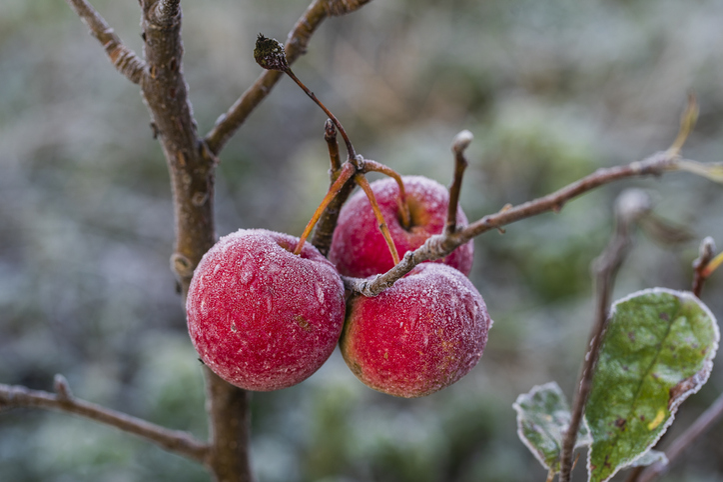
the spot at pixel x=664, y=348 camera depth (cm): 19.7
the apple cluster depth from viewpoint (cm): 17.6
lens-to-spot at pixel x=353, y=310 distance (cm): 19.0
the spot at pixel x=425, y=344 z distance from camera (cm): 17.9
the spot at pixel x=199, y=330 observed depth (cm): 18.0
